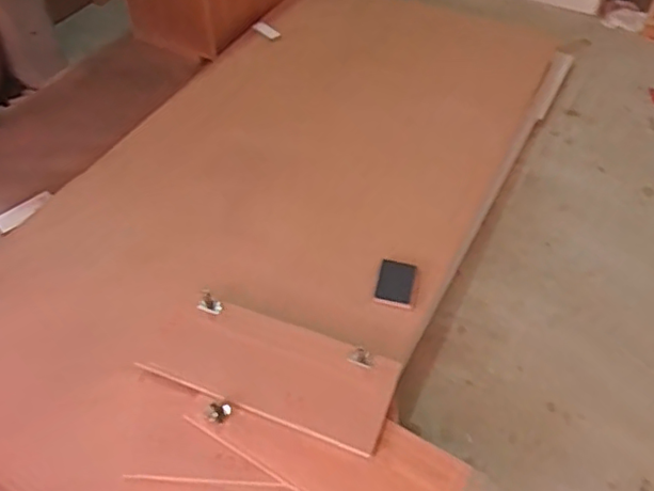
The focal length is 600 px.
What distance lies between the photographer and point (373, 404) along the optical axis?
141.7cm

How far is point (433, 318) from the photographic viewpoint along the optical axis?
1.750 metres

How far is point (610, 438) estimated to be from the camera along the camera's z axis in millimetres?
1541

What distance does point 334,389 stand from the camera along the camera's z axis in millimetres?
1450

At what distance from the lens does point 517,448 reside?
1.540 m

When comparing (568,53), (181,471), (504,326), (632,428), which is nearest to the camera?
(181,471)

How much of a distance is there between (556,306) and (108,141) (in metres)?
1.690

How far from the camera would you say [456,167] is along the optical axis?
2100 millimetres

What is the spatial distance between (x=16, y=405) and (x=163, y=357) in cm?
36.2

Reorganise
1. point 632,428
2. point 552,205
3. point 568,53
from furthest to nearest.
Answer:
point 568,53 > point 552,205 > point 632,428

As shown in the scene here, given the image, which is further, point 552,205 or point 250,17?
point 250,17

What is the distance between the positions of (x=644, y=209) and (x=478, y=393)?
959 mm

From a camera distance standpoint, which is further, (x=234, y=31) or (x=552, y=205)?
(x=234, y=31)

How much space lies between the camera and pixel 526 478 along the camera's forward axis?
4.889ft

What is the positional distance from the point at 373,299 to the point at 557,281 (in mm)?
628

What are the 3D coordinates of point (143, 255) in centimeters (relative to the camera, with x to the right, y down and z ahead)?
(-52.6, 2.9, 171.4)

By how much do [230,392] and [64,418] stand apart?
1.303 ft

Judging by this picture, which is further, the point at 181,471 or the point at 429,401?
the point at 429,401

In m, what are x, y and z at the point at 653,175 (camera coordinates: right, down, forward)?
(1.155, -0.249, 2.167)

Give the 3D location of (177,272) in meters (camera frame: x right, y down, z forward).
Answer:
(-0.415, 0.075, 1.666)

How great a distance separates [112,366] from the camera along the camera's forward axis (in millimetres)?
1492

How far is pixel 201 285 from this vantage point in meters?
1.634

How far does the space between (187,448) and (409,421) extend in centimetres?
55.7
